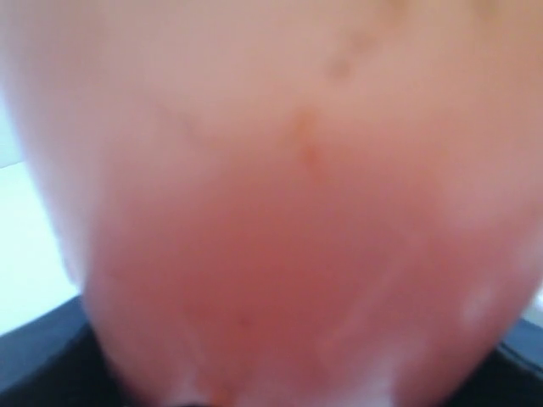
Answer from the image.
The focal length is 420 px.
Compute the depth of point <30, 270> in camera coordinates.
About 29.5 cm from the camera.
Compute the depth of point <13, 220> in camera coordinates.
About 34.5 cm from the camera.
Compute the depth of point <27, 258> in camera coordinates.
About 30.6 cm from the camera.
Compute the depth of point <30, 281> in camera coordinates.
About 28.6 cm from the camera.
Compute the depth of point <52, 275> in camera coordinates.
About 28.9 cm from the camera.
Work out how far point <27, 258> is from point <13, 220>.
approx 5.7 cm
